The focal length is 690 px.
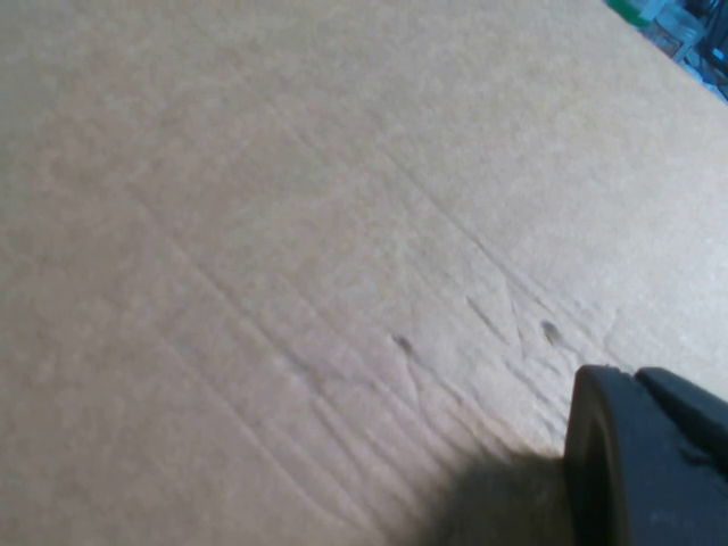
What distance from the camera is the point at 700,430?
0.094 metres

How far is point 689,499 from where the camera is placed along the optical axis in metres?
0.077

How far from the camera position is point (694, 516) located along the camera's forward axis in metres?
0.074

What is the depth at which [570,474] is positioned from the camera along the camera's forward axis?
0.376 feet

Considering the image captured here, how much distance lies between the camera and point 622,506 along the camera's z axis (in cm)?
7.5

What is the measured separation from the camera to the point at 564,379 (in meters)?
0.139

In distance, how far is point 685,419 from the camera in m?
0.097

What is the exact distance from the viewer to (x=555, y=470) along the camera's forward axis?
12.6 cm
